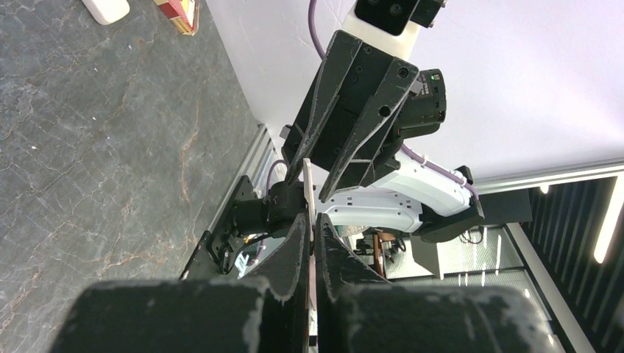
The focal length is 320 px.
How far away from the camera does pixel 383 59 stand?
0.235 m

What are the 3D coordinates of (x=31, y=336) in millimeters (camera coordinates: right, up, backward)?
(-225, -125, -249)

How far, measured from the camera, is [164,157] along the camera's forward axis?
430mm

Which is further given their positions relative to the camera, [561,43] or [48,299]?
[561,43]

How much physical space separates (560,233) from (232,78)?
4228mm

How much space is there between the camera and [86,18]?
0.344 m

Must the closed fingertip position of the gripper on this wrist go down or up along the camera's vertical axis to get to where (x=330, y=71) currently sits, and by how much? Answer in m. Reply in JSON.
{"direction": "up", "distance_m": 0.093}

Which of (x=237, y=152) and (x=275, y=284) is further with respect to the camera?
(x=237, y=152)

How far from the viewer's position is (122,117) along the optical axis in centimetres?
37.2

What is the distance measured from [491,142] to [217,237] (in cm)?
67.8

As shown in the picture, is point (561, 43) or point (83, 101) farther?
point (561, 43)

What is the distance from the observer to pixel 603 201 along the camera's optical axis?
2861 mm

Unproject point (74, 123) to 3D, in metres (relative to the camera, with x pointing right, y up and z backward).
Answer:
(-0.240, 0.054, -0.312)

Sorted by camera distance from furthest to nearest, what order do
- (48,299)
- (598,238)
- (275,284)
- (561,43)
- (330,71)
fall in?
(598,238) > (561,43) > (48,299) > (330,71) > (275,284)

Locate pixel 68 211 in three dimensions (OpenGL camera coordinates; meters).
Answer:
(-0.231, -0.032, -0.292)

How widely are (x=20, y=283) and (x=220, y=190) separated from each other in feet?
1.050

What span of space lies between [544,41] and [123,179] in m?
0.788

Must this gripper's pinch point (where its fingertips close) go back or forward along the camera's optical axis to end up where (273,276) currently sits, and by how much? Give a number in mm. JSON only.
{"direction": "back", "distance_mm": 75}

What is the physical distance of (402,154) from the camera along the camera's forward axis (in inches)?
16.73

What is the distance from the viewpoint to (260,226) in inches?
21.49

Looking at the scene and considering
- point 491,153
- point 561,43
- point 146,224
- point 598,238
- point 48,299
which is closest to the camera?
point 48,299

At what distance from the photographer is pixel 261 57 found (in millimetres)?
701

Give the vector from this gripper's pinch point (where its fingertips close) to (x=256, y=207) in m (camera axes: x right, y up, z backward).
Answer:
(-0.103, -0.034, -0.402)

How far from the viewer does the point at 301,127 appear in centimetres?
24.9

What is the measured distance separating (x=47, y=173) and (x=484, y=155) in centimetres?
85.4

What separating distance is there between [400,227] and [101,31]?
50.3 cm

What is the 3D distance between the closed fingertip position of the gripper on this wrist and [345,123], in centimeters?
12.1
